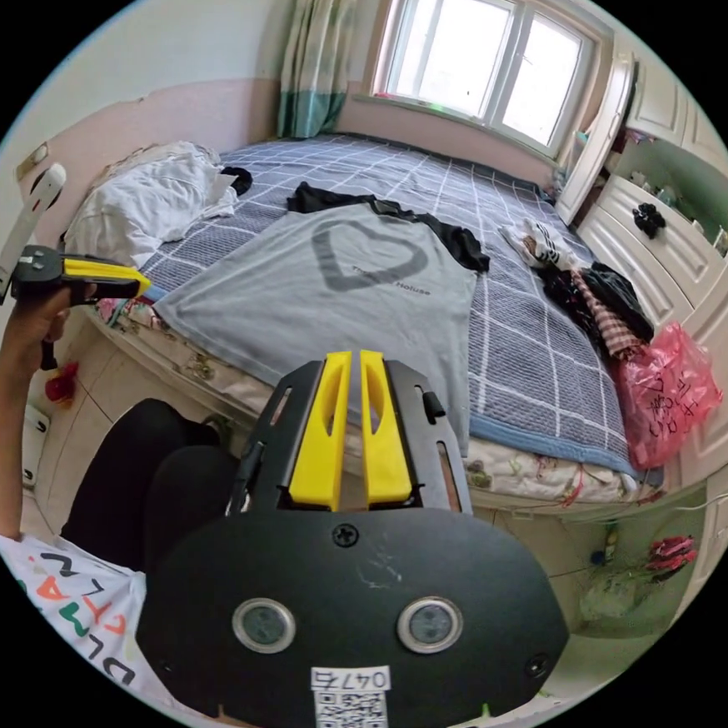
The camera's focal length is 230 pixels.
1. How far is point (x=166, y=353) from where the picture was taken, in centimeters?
Its depth is about 35cm.
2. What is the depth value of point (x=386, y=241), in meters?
Estimated at 0.59m.
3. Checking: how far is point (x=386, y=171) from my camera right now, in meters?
Maybe 0.99m.
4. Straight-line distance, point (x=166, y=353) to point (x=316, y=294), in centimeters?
roughly 32cm
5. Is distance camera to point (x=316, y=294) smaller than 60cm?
yes
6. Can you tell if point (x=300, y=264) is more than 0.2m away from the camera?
yes
